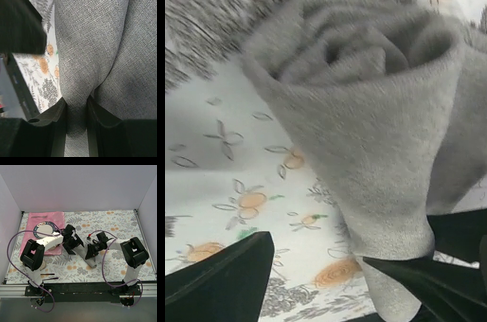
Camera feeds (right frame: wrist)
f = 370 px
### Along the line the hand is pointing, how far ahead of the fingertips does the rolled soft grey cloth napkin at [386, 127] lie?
1.6 centimetres.

